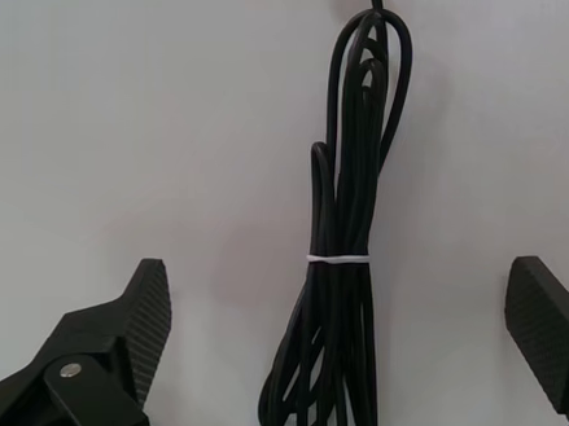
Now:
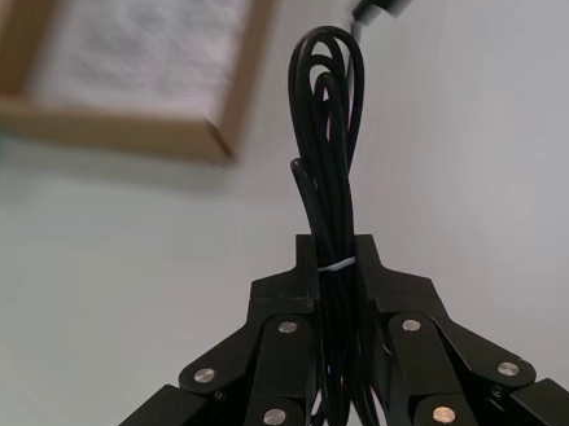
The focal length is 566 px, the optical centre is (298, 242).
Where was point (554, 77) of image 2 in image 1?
out of view
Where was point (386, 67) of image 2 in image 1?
out of view
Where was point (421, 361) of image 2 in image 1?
on the gripper
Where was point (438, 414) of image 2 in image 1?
on the gripper
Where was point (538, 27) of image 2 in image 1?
out of view
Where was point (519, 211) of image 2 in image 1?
out of view
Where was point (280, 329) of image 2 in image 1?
on the gripper
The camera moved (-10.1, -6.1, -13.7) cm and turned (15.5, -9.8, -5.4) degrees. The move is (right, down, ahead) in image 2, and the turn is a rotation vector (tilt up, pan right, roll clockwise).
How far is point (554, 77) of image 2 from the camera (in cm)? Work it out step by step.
Same point in image 1: out of view, so can't triangulate
Depth by eye ≈ 33.7 cm
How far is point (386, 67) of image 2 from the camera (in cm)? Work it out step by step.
Same point in image 1: out of view, so can't triangulate
Depth by eye ≈ 36.8 cm
